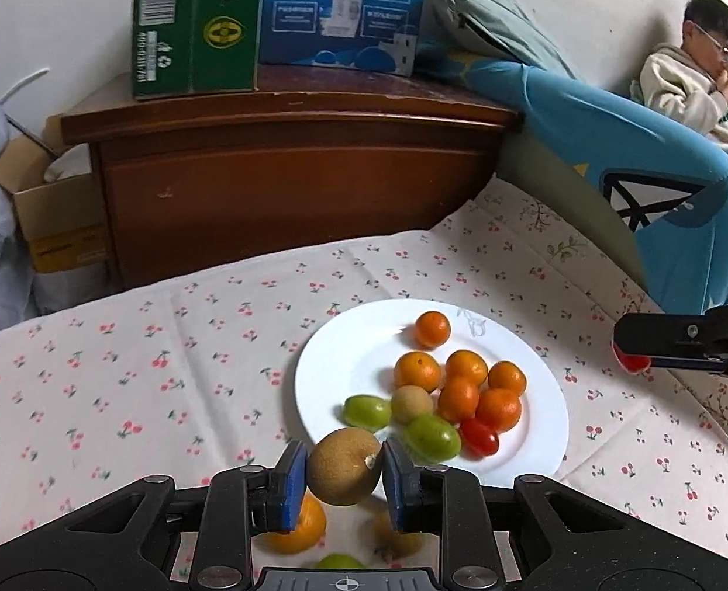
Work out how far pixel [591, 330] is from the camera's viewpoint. 393mm.
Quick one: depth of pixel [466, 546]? 66mm.
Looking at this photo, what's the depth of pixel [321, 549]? 212mm.
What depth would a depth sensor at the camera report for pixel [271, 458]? 256mm.
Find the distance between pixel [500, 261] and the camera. 469mm.
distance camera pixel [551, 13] 776mm.
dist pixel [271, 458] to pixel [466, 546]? 214mm.
